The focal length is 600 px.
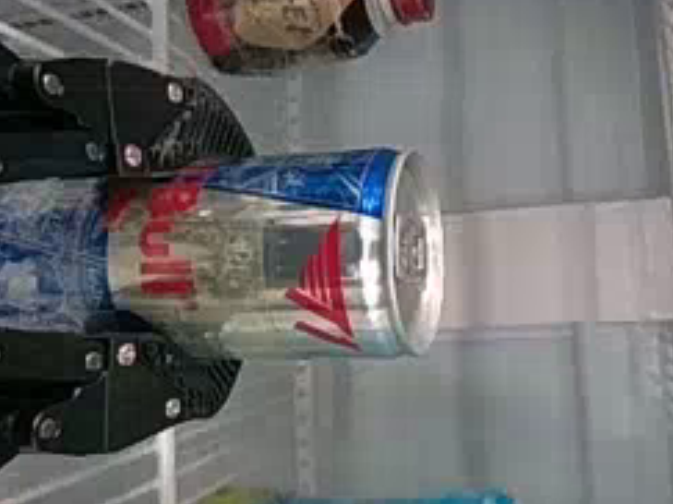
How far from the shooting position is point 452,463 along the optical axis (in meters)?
0.438

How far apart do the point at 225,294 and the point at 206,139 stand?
5.2 centimetres

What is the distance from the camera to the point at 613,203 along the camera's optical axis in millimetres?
387

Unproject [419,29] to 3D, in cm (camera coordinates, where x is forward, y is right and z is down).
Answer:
(46.3, 6.5, -17.4)

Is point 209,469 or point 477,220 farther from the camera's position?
point 477,220

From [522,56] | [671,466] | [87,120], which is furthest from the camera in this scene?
[522,56]

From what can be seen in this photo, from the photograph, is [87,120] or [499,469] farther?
[499,469]

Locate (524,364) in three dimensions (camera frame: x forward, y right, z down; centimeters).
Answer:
(42.2, 13.7, 8.2)

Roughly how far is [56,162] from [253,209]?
0.040 m

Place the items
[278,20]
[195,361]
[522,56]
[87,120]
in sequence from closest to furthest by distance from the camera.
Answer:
[87,120] → [195,361] → [278,20] → [522,56]

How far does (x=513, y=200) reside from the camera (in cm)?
43.1

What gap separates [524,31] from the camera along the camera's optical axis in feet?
1.414

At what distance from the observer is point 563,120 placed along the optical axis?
419 millimetres

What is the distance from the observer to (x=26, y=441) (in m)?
0.124

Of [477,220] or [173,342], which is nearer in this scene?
[173,342]

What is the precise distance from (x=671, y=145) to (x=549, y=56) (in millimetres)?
111

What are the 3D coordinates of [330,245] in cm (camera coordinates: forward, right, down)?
(13.2, -0.1, -0.2)

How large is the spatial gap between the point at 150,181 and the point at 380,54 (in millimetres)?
359

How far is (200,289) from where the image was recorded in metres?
0.142

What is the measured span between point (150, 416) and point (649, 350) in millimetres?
357

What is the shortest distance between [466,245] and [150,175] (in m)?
0.304

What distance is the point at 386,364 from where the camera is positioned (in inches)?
18.10

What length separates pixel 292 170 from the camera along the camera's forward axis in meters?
0.143
